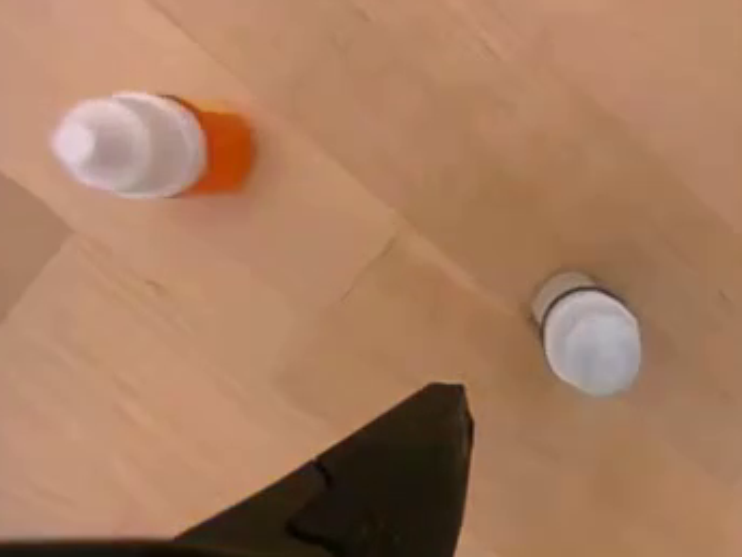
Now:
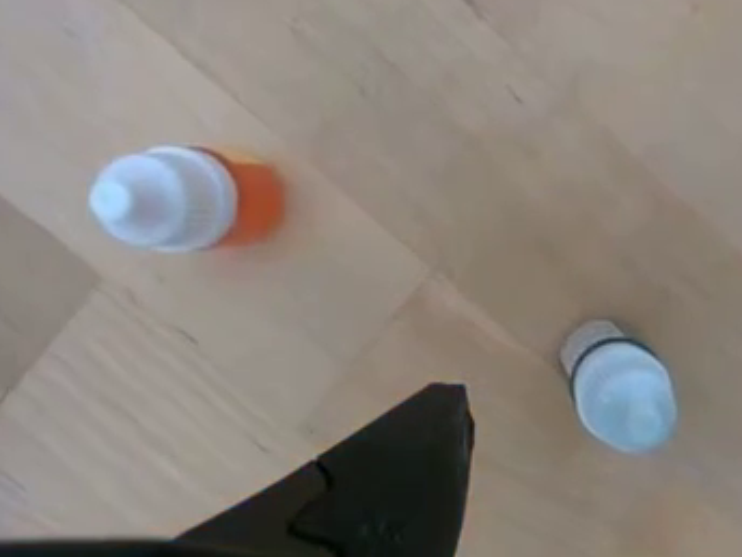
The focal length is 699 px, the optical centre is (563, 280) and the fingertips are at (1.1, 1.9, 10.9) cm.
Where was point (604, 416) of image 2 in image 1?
[572, 362]
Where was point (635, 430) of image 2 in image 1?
[602, 375]
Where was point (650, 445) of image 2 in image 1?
[617, 389]
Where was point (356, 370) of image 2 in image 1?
[328, 320]
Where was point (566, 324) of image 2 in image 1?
[536, 275]
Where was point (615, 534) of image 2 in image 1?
[583, 477]
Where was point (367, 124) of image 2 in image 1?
[338, 74]
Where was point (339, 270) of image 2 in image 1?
[311, 221]
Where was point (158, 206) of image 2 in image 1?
[125, 152]
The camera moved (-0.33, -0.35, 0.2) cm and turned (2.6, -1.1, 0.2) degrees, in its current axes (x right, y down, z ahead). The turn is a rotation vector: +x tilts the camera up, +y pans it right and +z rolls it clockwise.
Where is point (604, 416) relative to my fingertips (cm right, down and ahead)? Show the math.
Same point in image 1: (572, 362)
Lens distortion: small
With the camera's turn undone = (572, 362) rotated by (-2.6, 1.1, -0.2) degrees = (586, 394)
Shift in y = 394 - 416 = -22 px
Pixels from centre = 394 - 280 = 114 px
Depth = (focal length * move down - pixels from centre * move ahead) / shift = (699 * (-0.35) - 114 * 0.2) / (-22) = (-244.65 - 22.8) / (-22) = -267.45 / (-22) = 12.2 cm
Right of the camera = (x - centre x) * depth / focal length = (604 - 563) * 12.2 / 699 = 0.7 cm
Down from the camera = (y - centre y) * depth / focal length = (416 - 280) * 12.2 / 699 = 2.4 cm
Offset = (right, down, depth) - fingertips = (0.7, 2.4, 12.2) - (1.1, 1.9, 10.9) = (-0.4, 0.5, 1.3) cm
If I closed now, would that point be between the fingertips? maybe
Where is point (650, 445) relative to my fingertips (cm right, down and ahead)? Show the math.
Same point in image 1: (617, 389)
Lens distortion: small
With the camera's turn undone = (617, 389) rotated by (-2.6, 1.1, -0.2) degrees = (631, 422)
Shift in y = 422 - 445 = -23 px
Pixels from centre = 422 - 280 = 142 px
Depth = (focal length * move down - pixels from centre * move ahead) / shift = (699 * (-0.35) - 142 * 0.2) / (-23) = (-244.65 - 28.4) / (-23) = -273.05 / (-23) = 11.9 cm
Right of the camera = (x - centre x) * depth / focal length = (650 - 563) * 11.9 / 699 = 1.5 cm
Down from the camera = (y - centre y) * depth / focal length = (445 - 280) * 11.9 / 699 = 2.8 cm
Offset = (right, down, depth) - fingertips = (1.5, 2.8, 11.9) - (1.1, 1.9, 10.9) = (0.4, 0.9, 1.0) cm
If I closed now, would that point be between the fingertips? maybe
